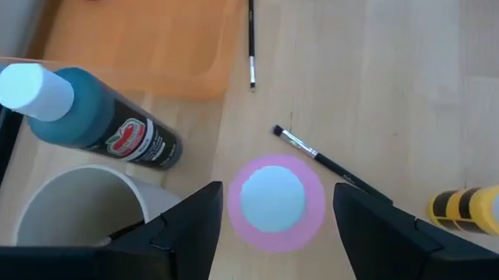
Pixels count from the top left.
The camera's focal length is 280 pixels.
Q1. From the jaws, how far left or right is the round pale cup near (79, 213)? Answer in a sentence.
A1. That's 13.2 centimeters to the left.

Q2. How far must the jaws travel forward to reach the level of the round pale cup near (79, 213)? Tell me briefly.
A2. Around 6.8 centimeters to go.

Q3. How far left or right of the fingertips is the dark teal bottle near (91, 124)? Reply in plain English.
A3. Roughly 10.7 centimeters to the left for the dark teal bottle near (91, 124).

Q4. i need the depth for the dark teal bottle near (91, 124)
Answer in a sentence.
A4. It's 16.6 centimeters away.

